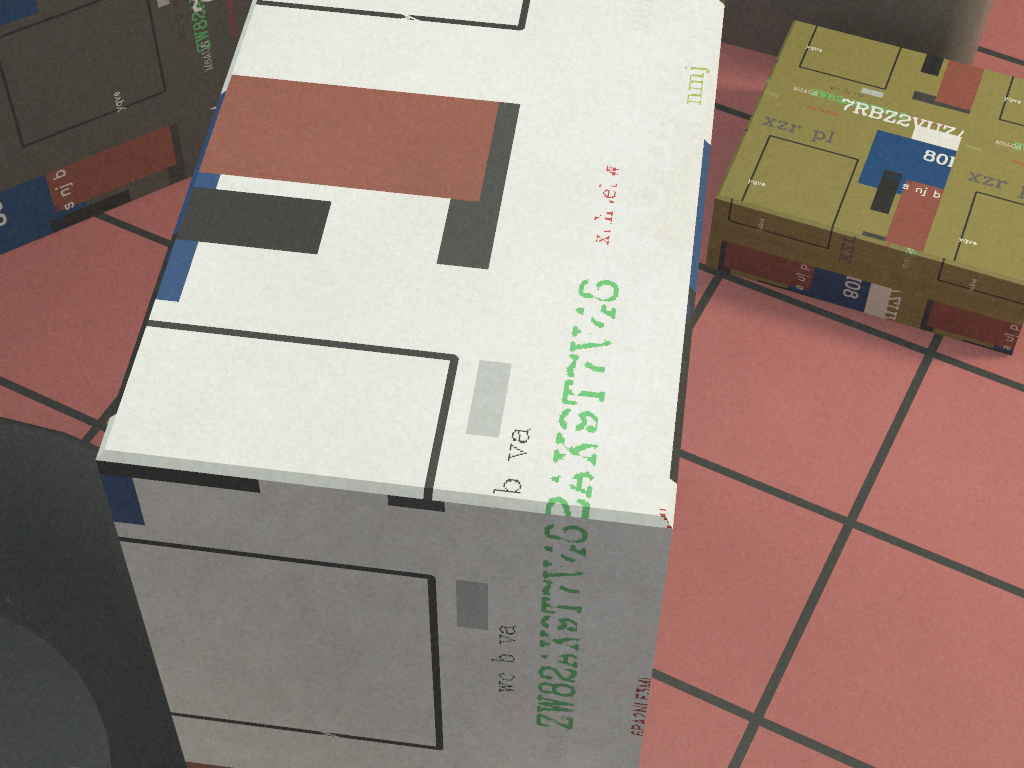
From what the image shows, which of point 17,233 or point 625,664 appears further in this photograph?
point 17,233

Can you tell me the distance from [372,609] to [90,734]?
0.216 m

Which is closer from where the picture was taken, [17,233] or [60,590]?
[60,590]

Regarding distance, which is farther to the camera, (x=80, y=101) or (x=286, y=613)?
(x=80, y=101)

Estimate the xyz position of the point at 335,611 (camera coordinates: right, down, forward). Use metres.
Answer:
(-0.019, 0.024, 0.190)

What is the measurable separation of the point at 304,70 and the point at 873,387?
0.886ft

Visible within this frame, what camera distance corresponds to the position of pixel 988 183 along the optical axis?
1.489ft

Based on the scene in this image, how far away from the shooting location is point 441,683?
199 millimetres

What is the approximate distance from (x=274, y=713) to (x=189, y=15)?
0.910 feet

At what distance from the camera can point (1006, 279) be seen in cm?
43.5

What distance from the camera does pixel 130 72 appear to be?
0.452 metres

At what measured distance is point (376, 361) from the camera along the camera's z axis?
18.0 centimetres

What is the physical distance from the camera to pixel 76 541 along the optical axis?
0.402 meters

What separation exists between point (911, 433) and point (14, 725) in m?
0.219

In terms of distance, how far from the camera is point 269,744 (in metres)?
0.217

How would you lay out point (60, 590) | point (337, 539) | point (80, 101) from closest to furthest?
point (337, 539), point (60, 590), point (80, 101)

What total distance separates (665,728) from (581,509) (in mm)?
231

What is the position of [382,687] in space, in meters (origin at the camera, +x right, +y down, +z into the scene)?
(-0.014, 0.034, 0.202)

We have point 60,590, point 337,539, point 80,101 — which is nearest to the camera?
point 337,539

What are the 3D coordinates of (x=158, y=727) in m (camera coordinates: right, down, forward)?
(-0.074, 0.072, 0.380)

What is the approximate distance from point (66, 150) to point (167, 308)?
29.0 centimetres

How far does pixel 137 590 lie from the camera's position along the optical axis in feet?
0.630

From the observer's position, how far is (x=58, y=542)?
40.3 cm
